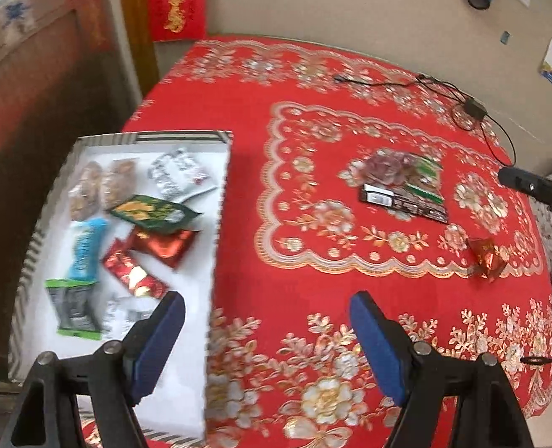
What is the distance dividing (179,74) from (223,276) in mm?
405

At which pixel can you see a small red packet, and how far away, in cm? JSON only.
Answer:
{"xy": [487, 258], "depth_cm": 26.0}

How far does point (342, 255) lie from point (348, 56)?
530 mm

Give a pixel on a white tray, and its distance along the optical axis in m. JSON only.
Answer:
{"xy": [190, 348], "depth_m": 0.203}

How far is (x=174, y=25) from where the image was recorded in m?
0.487

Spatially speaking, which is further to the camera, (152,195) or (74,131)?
(74,131)

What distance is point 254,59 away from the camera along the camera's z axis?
460 millimetres

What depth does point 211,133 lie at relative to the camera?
287 mm

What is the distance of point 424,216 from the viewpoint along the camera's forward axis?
0.309m

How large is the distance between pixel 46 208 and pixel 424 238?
1.543 ft

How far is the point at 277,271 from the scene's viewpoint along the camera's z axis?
25.2 centimetres

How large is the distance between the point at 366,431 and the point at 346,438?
22 mm

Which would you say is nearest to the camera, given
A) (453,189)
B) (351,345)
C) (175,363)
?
(175,363)

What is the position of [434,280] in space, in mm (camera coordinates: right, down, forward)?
(193, 68, 266)

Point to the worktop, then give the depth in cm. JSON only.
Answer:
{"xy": [253, 172], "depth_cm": 30.8}

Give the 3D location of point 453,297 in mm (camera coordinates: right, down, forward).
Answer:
(224, 90, 257)

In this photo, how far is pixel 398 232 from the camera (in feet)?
0.955

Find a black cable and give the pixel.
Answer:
(468, 109)

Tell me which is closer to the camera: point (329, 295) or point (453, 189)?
point (329, 295)

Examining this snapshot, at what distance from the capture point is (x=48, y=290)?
0.175 metres

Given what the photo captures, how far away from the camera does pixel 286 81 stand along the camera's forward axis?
0.423 meters
